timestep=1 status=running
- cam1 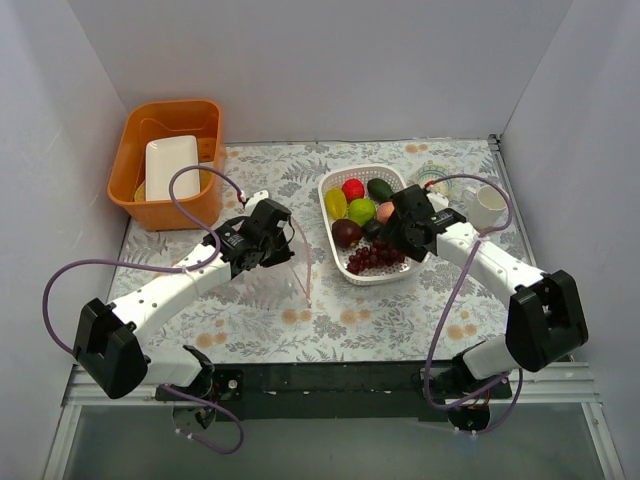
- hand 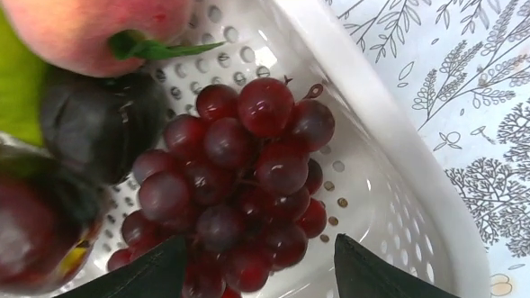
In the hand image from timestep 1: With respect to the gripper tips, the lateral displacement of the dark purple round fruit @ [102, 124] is 0.066 meters to the left.
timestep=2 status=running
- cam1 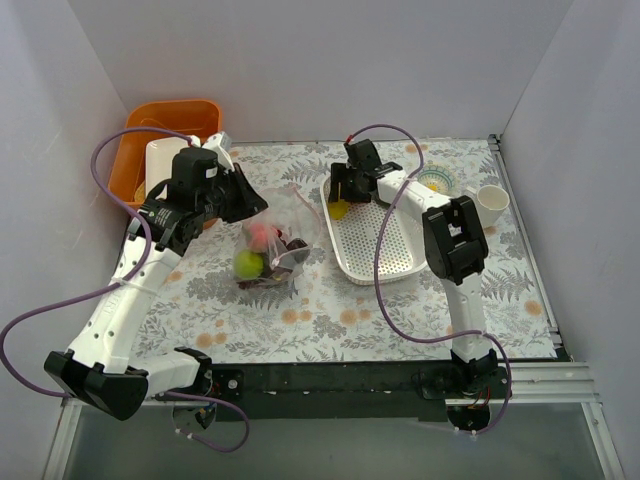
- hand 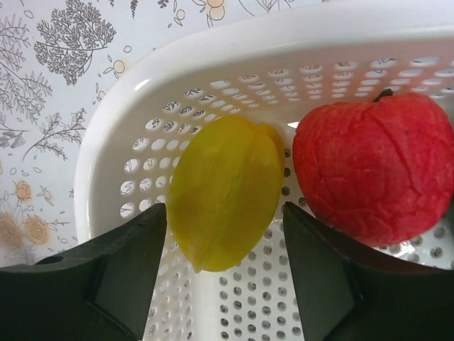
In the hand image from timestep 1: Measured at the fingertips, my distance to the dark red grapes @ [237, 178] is 0.030 meters.
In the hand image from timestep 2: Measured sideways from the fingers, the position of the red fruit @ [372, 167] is 0.052 meters to the right.
